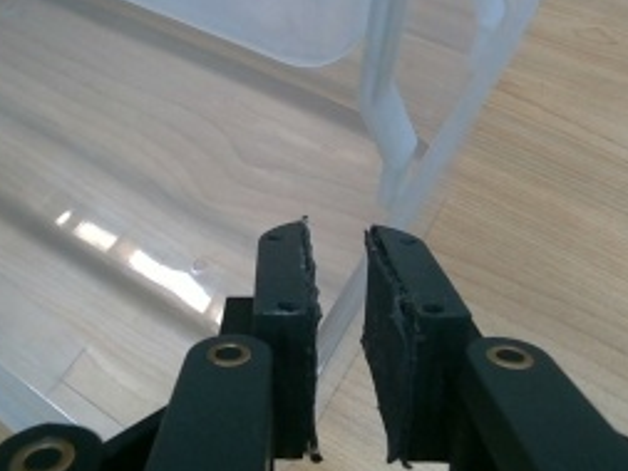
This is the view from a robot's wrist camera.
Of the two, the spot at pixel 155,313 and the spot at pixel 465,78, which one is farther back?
the spot at pixel 465,78
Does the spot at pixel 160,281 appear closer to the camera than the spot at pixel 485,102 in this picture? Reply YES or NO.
YES
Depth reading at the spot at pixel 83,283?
22.7 centimeters
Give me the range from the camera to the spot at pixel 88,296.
22.4 centimeters
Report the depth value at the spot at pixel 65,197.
24.9 centimeters
